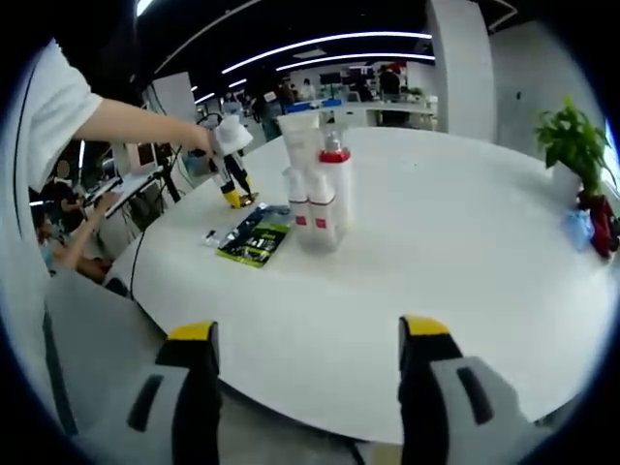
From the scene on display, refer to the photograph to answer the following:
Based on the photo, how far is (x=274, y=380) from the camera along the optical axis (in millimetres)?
160

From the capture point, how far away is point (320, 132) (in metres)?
0.248

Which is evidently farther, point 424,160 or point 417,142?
point 417,142

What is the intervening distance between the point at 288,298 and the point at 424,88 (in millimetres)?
5661

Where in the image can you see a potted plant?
[572,145]

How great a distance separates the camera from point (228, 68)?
3458 mm

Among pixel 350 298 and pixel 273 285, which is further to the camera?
pixel 273 285

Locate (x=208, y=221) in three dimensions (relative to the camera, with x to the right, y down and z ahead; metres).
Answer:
(-0.231, -0.024, 0.432)

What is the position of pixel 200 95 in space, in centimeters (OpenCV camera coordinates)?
(-267.3, -336.4, 365.1)

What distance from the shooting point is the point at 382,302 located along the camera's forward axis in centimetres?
21.2

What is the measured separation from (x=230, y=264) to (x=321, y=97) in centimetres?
519.4

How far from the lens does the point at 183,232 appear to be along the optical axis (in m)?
0.421

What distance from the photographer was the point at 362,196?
39.9 cm

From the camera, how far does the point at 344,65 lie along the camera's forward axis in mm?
3704

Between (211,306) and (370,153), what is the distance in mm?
606

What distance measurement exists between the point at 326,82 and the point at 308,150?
5118 mm

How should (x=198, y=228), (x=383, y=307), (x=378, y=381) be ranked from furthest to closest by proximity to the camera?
(x=198, y=228), (x=383, y=307), (x=378, y=381)

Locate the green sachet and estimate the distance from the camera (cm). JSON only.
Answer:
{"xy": [254, 238], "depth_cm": 34.4}

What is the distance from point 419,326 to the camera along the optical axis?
8.7 centimetres
